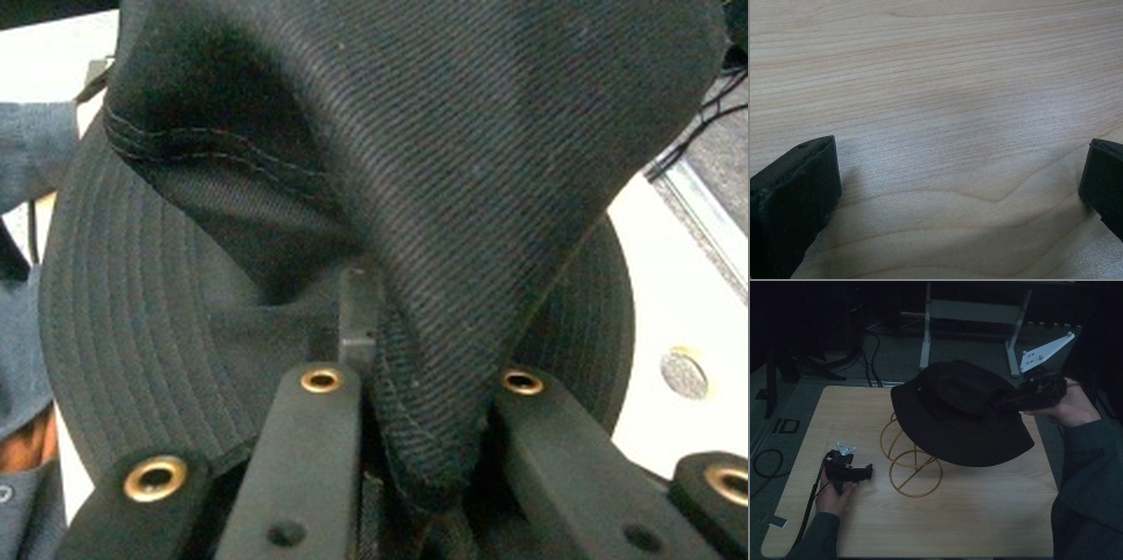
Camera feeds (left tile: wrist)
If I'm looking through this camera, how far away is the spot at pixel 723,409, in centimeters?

45.1cm

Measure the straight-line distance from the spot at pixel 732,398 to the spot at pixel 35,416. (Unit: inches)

23.6in

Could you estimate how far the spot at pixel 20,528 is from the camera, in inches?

14.7in

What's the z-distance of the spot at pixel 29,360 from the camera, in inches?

17.5in

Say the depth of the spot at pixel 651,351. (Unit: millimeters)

472mm

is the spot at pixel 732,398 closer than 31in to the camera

yep

